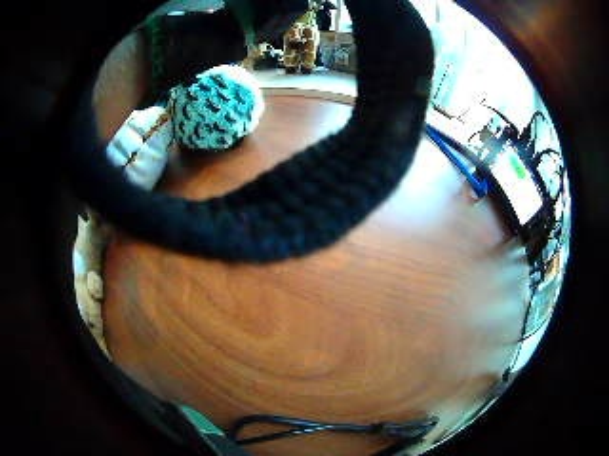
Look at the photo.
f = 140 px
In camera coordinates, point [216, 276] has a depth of 6.6 centimetres.
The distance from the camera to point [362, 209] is 8.8 centimetres.
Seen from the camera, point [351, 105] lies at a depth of 19.3 centimetres.
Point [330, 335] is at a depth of 5.6 centimetres.
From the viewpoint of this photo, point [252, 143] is 12.6 centimetres away.
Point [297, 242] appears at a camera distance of 7.5 centimetres.
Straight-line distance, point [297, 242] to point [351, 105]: 24.7 centimetres.
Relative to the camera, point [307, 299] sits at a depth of 6.5 centimetres.
